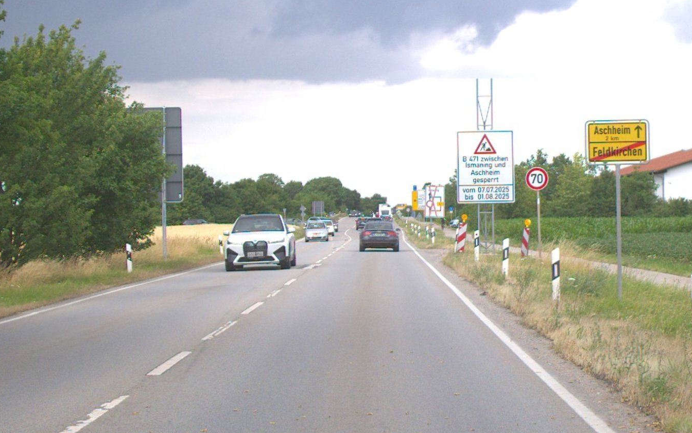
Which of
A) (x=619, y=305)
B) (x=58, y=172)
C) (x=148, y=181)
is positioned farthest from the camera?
(x=148, y=181)

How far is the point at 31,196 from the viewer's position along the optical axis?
43.7 metres

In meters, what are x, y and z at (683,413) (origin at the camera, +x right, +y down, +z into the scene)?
(2.44, 1.41, 12.68)

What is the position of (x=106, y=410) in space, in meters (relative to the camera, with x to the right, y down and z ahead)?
(-1.91, 1.53, 14.07)

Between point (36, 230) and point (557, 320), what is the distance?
22.4m

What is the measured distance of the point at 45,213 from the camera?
43.4 m

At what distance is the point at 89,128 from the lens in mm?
44803

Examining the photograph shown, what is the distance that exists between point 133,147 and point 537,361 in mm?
35034

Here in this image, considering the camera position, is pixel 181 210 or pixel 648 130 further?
pixel 181 210

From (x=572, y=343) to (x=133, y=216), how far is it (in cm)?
3614

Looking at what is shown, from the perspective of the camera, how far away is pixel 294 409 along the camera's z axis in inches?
557

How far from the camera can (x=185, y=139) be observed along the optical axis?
65827mm

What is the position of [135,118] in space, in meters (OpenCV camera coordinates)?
(-6.37, -2.95, 53.68)

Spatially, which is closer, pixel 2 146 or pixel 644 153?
pixel 644 153

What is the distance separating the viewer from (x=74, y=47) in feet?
147

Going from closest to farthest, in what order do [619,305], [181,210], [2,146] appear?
[619,305] → [2,146] → [181,210]

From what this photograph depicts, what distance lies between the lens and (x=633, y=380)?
605 inches

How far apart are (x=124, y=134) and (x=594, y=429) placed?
33.9 meters

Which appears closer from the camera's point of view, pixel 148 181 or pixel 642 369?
pixel 642 369

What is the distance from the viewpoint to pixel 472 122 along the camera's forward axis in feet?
201

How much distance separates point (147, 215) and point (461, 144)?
1209 cm

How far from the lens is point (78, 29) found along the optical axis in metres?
44.7

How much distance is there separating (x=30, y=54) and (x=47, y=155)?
7.24 metres
